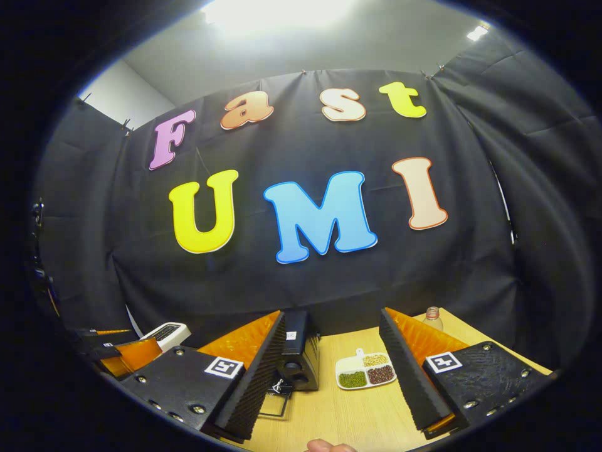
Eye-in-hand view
Of the two, pixel 252,156 and the divided food tray at pixel 365,370, the farther is pixel 252,156.
Of the two, pixel 459,148 and pixel 273,95, the farther is pixel 273,95.
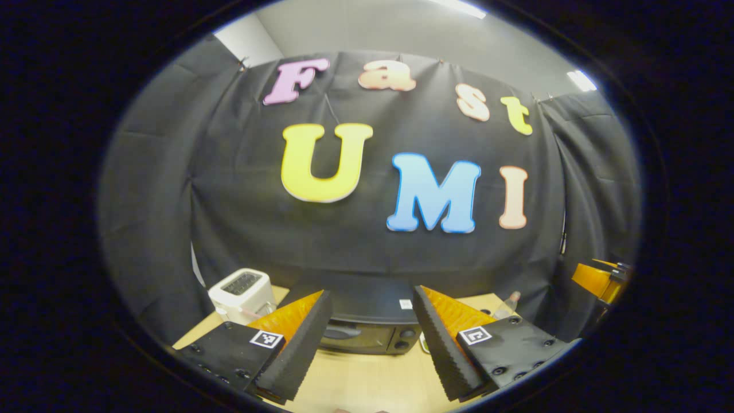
Of the two, pixel 302,153 and pixel 322,302, the farther is pixel 302,153.
Of the two, pixel 218,207 and pixel 322,301, the farther is pixel 218,207.
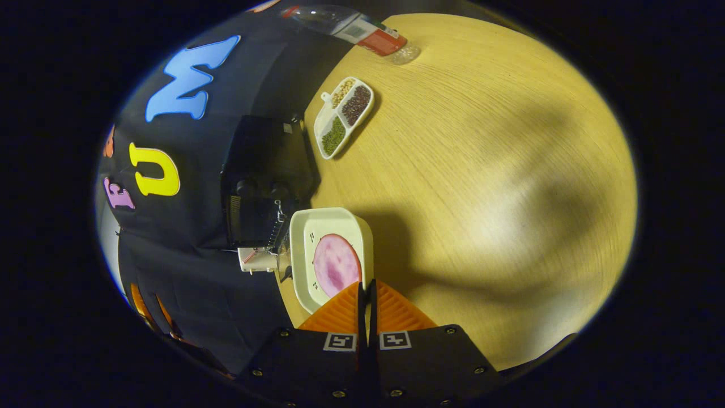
Of the two, pixel 357,190 and pixel 339,184, the farther is pixel 339,184.
Of the two, pixel 218,153 and the white dish at pixel 303,260, the farther is pixel 218,153.
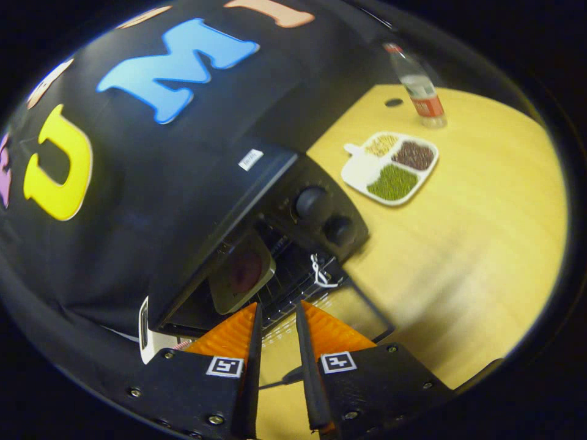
Of the two, pixel 350,249 and pixel 409,124, the farther is pixel 409,124.
Of the two, pixel 164,178 and pixel 398,299, the farther is pixel 164,178.
